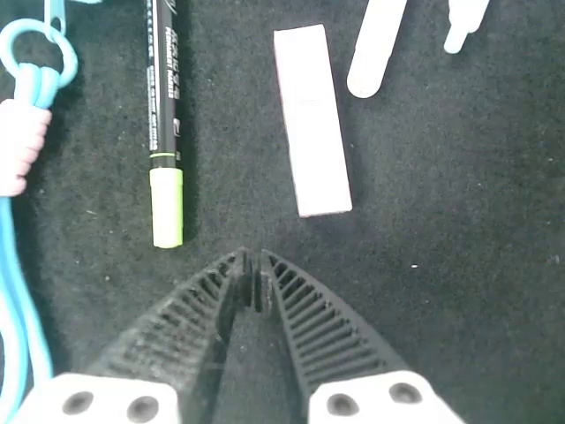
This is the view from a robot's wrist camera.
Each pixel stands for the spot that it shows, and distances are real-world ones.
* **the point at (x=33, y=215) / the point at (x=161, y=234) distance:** 4.8 centimeters
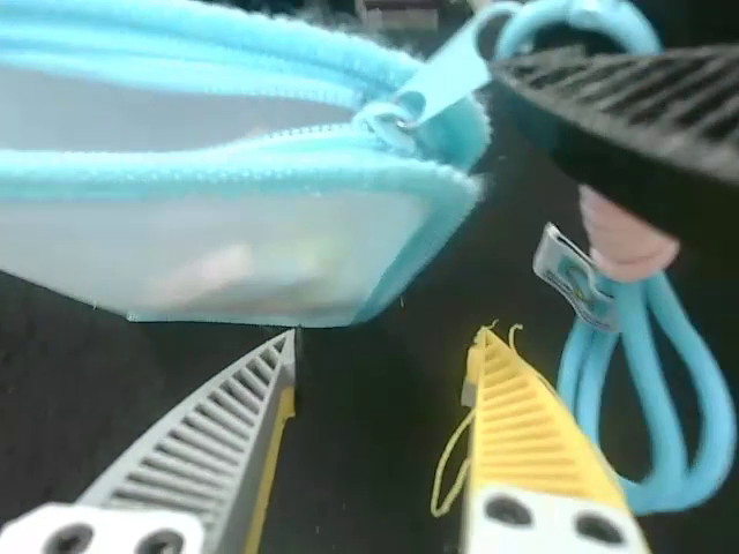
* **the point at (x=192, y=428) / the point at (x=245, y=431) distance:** 1.0 centimeters
